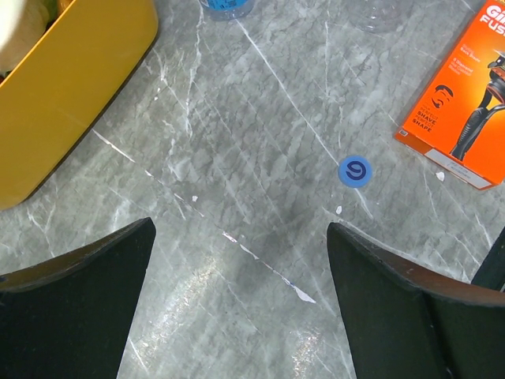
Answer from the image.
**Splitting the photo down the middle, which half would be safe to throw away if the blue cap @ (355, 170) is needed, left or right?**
left

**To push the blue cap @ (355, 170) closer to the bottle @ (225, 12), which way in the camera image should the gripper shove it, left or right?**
left

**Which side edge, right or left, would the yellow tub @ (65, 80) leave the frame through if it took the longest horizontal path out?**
right

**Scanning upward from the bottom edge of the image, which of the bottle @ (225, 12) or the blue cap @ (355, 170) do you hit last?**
the bottle

